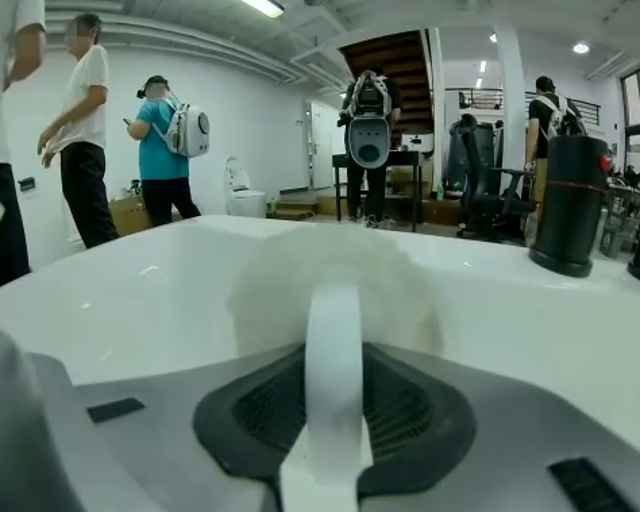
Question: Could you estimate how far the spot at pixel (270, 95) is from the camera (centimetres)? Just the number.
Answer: 302.1

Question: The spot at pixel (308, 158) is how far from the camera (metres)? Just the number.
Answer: 4.264

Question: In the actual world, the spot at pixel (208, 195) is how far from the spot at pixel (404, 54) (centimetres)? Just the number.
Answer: 356.8

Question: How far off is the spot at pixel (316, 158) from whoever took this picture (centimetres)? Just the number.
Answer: 439.1

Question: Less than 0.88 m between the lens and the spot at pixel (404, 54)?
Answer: No

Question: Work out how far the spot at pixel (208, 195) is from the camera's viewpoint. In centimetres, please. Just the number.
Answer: 266.2

